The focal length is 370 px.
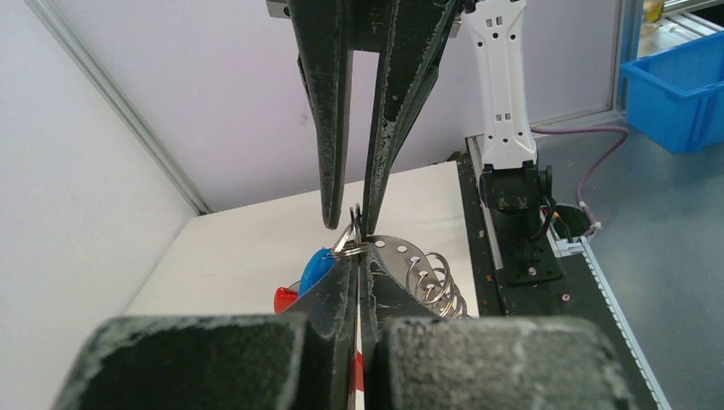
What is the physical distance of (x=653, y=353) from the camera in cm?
38.7

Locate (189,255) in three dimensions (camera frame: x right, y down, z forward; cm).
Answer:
(-40.2, 11.4, 84.4)

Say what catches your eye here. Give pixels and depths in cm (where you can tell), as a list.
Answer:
- blue tag (318, 266)
- blue bin (682, 98): 51.9 cm

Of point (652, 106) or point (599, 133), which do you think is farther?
point (599, 133)

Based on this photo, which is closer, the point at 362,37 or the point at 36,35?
the point at 362,37

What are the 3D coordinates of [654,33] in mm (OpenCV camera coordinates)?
(720, -428, 901)

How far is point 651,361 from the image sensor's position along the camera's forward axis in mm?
382

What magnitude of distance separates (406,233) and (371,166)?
55.1cm

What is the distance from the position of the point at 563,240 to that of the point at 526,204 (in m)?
0.110

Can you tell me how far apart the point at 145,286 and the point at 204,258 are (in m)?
0.143

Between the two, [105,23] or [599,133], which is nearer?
[599,133]

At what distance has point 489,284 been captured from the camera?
528 millimetres

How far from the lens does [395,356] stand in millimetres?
34

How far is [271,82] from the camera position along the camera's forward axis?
781 mm

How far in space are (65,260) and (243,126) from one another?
17.17 inches

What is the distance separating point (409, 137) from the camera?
0.834 m

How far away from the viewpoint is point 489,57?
405 mm

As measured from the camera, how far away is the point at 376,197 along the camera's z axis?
0.125 meters
